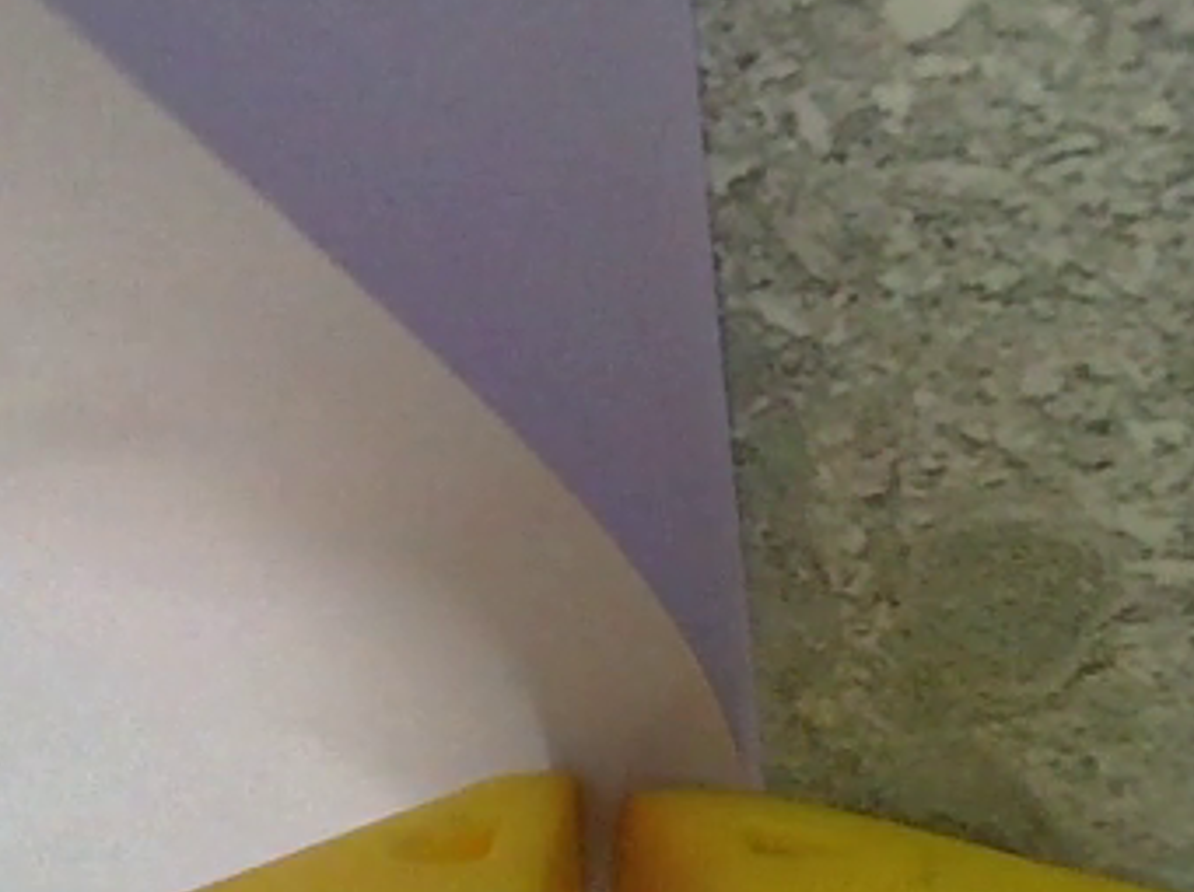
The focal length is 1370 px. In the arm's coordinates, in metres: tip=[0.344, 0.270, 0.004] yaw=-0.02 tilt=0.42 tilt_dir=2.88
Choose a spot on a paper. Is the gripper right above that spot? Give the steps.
Paper: pixel (148, 571)
Going straight down, the gripper lands at: (653, 827)
Gap right in the picture ≈ -0.037 m
Gap up in the picture ≈ 0.015 m
Picture right, in the arm's axes = (cos(yaw), sin(yaw)) = (cos(-0.02), sin(-0.02)) = (1.000, -0.020)
Picture up, in the arm's axes = (-sin(yaw), cos(yaw)) = (0.020, 1.000)
Move = gap right · picture right + gap up · picture up = -0.037 · (1.000, -0.020) + 0.015 · (0.020, 1.000) = (-0.037, 0.016) m
Goal = tip + move = (0.344, 0.270) + (-0.037, 0.016) = (0.307, 0.286) m
Distance to move = √((-0.037)² + 0.016²) = 0.040 m
Lined up (within 0.02 m)? 0.040 ≥ 0.02, so no
